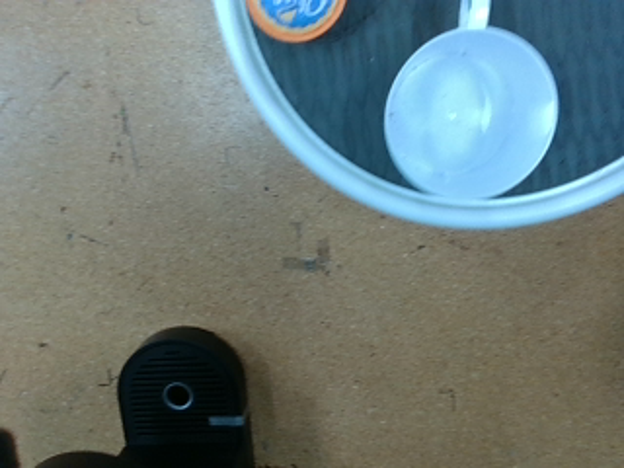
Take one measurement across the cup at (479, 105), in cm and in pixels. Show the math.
True size ≈ 7.5 cm
Edges: (409, 181), (534, 47)
Apparent size = sqrt((534 - 409)^2 + (181 - 47)^2) = 183 px
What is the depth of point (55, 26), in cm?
52.3
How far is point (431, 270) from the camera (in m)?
0.55
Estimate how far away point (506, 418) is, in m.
0.58
